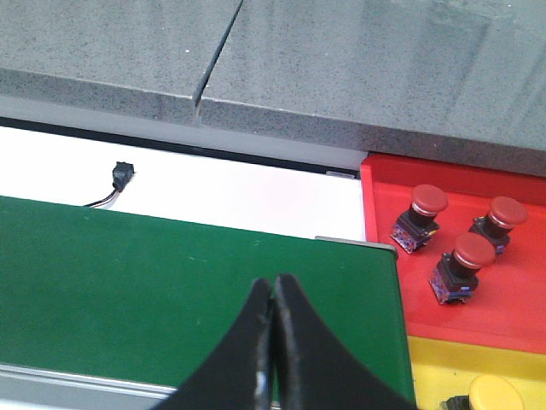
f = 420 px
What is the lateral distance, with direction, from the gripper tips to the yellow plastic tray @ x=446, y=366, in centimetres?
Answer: right 15.5 cm
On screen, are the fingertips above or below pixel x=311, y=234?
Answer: below
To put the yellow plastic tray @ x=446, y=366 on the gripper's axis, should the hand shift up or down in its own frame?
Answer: down
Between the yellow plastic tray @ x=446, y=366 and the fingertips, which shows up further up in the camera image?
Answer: the fingertips
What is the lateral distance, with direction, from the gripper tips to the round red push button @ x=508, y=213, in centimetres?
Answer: right 23.7 cm
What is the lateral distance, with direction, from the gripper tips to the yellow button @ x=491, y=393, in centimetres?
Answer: right 15.2 cm
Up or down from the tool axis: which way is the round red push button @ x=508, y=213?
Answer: down
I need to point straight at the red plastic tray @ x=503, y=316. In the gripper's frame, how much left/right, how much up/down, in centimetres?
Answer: right 23.2 cm; down 19.5 cm
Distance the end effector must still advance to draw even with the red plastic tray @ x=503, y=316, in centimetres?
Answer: 26.4 cm
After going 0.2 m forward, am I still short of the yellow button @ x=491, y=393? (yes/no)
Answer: no
